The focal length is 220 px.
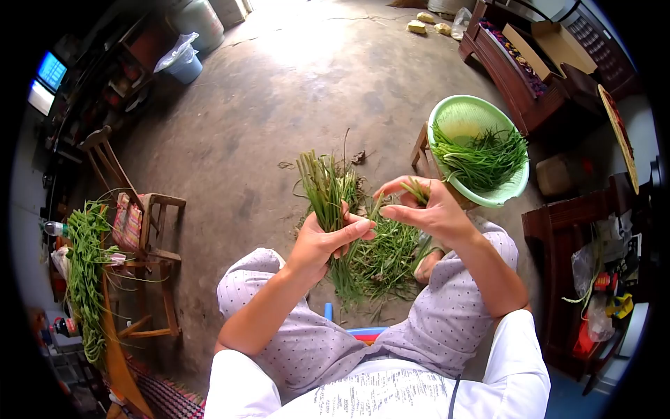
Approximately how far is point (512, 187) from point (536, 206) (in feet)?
2.308

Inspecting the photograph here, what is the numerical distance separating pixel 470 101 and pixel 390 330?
0.676m

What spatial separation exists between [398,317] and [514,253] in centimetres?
57.3

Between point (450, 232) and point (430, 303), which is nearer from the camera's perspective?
point (450, 232)

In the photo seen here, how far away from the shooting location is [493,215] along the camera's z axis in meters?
0.800

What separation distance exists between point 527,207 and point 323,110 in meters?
1.142

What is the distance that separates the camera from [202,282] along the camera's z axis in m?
0.855

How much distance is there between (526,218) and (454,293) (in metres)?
0.750

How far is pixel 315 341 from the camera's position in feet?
1.335

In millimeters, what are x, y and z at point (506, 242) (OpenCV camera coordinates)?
(332, 63, 323)

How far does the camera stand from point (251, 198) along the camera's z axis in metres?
0.903

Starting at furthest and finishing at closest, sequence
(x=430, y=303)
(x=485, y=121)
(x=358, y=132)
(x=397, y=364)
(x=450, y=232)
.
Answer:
(x=358, y=132) > (x=485, y=121) > (x=430, y=303) > (x=397, y=364) > (x=450, y=232)

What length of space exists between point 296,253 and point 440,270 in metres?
0.359

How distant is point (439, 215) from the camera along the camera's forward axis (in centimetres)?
22.9

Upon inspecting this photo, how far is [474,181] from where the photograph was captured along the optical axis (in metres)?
0.494

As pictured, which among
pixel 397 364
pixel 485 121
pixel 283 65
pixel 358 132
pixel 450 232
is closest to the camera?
pixel 450 232

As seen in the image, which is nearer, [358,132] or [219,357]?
[219,357]

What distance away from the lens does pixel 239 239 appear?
2.810ft

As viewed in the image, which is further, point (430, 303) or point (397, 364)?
point (430, 303)

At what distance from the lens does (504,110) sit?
836 millimetres

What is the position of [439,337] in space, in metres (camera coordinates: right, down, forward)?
(0.218, 0.274, 0.365)

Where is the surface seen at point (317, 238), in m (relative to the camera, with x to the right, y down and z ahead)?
(-0.024, 0.034, 0.259)

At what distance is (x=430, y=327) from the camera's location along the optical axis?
398 millimetres
